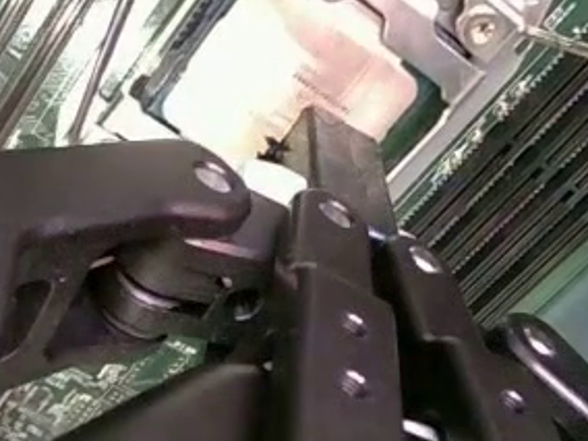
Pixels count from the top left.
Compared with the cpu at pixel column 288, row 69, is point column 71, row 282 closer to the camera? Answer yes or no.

yes

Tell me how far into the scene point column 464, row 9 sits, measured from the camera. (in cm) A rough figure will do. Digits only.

17

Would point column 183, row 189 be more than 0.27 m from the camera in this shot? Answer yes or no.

no

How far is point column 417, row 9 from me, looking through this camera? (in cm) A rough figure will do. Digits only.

17

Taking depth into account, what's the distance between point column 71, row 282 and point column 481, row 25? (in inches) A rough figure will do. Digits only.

4

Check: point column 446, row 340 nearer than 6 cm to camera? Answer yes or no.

no

